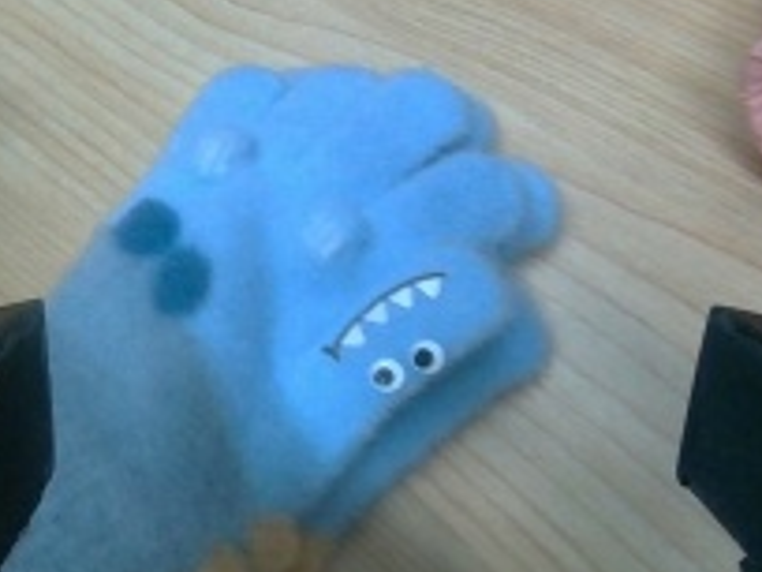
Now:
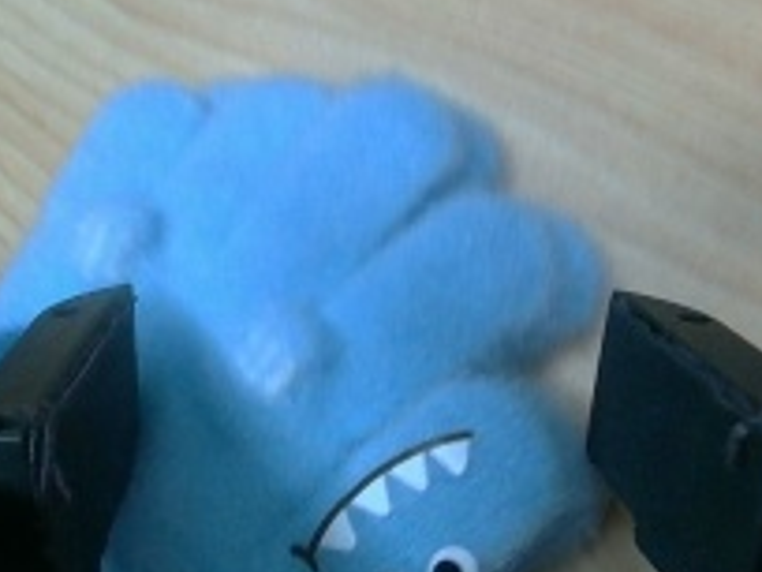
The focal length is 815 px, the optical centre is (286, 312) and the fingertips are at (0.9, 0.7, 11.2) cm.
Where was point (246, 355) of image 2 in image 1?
[310, 230]
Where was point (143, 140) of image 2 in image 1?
[241, 102]
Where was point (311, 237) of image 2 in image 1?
[359, 166]
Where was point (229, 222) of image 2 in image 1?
[303, 152]
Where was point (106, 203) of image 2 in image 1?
[217, 131]
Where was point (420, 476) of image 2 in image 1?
[407, 300]
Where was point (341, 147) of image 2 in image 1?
[377, 116]
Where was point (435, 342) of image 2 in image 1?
[440, 244]
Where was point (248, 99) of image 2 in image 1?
[317, 81]
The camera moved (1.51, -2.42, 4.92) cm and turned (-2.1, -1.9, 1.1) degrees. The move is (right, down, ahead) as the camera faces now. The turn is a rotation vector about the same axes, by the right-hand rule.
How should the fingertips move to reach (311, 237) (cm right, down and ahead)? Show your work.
Same point in image 1: (359, 166)
Lens distortion: small
Corrected for the turn = (359, 166) rotated by (2.1, 1.9, -1.1) degrees = (384, 133)
Parallax in y = 133 − 237 = -104 px
Pixels from centre = 133 − 312 = -179 px
Depth = (focal length × move down − pixels from centre × move ahead) / parallax = (815 × (-2.42) − (-179) × 4.92) / (-104) = (-1972.3 − (-880.68)) / (-104) = -1091.62 / (-104) = 10.5 cm
Right of the camera = (x − centre x) × depth / focal length = (311 − 286) × 10.5 / 815 = 0.3 cm
Down from the camera = (y − centre y) × depth / focal length = (237 − 312) × 10.5 / 815 = -1.0 cm
Offset = (right, down, depth) − fingertips = (0.3, -1.0, 10.5) − (0.9, 0.7, 11.2) = (-0.6, -1.7, -0.7) cm
Is that point where the fingertips would close? maybe
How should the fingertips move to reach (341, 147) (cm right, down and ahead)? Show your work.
Same point in image 1: (377, 116)
Lens distortion: small
Corrected for the turn = (377, 116) rotated by (2.1, 1.9, -1.1) degrees = (401, 81)
Parallax in y = 81 − 147 = -66 px
Pixels from centre = 81 − 312 = -231 px
Depth = (focal length × move down − pixels from centre × move ahead) / parallax = (815 × (-2.42) − (-231) × 4.92) / (-66) = (-1972.3 − (-1136.52)) / (-66) = -835.78 / (-66) = 12.7 cm
Right of the camera = (x − centre x) × depth / focal length = (341 − 286) × 12.7 / 815 = 0.9 cm
Down from the camera = (y − centre y) × depth / focal length = (147 − 312) × 12.7 / 815 = -2.6 cm
Offset = (right, down, depth) − fingertips = (0.9, -2.6, 12.7) − (0.9, 0.7, 11.2) = (0.0, -3.3, 1.5) cm
Is that point where the fingertips would close? no
